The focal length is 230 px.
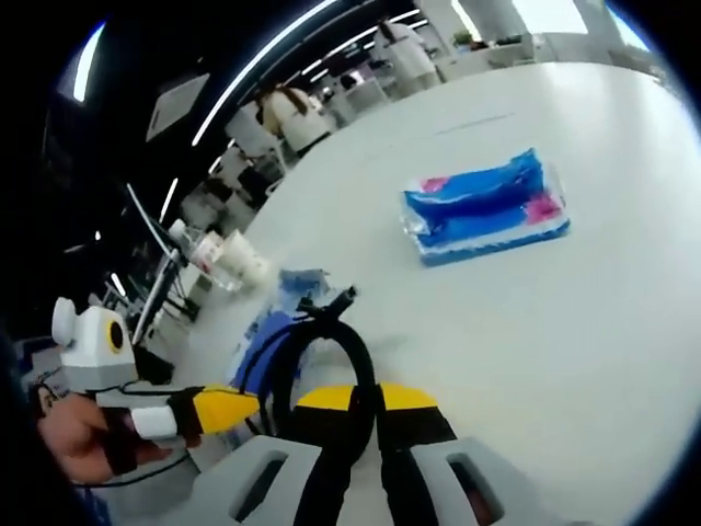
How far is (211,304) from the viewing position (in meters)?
0.466

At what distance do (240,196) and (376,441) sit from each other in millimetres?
4402

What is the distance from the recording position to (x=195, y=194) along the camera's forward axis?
3.574 meters

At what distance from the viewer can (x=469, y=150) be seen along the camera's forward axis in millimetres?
245

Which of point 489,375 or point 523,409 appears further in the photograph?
point 489,375

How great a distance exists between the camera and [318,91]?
8.534 ft

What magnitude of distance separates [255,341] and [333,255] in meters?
0.136

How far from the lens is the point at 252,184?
3429mm

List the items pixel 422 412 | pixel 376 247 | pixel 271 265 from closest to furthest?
pixel 422 412
pixel 376 247
pixel 271 265

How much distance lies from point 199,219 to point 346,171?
4.703 metres

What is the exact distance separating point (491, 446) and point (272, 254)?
1.307 ft

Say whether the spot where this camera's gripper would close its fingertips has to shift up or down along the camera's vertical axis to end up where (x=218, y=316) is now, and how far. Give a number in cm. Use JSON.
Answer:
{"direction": "down", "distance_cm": 3.0}

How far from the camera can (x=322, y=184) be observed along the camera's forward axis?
0.474 meters

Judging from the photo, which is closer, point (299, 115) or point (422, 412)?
point (422, 412)

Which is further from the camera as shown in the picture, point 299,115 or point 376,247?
point 299,115

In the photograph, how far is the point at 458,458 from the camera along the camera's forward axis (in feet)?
0.160

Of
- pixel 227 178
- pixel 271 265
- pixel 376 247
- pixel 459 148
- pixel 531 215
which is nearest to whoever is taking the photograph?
pixel 531 215

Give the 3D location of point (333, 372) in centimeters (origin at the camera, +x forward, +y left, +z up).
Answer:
(16.6, 2.0, -7.6)

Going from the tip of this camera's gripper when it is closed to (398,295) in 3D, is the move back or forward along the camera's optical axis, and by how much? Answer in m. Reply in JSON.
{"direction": "forward", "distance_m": 0.051}

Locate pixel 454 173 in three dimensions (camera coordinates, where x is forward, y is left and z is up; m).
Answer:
(0.233, -0.107, 0.113)

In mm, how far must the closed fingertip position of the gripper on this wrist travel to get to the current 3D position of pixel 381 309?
58

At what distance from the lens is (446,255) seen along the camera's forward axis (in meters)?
0.170

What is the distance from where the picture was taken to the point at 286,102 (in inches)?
61.35

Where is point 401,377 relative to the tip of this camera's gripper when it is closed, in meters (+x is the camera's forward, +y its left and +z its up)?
(0.008, -0.015, -0.011)

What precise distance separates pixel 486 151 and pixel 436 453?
295 mm

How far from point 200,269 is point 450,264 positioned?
0.397 meters

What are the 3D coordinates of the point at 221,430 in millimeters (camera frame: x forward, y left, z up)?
(103, 89, -101)
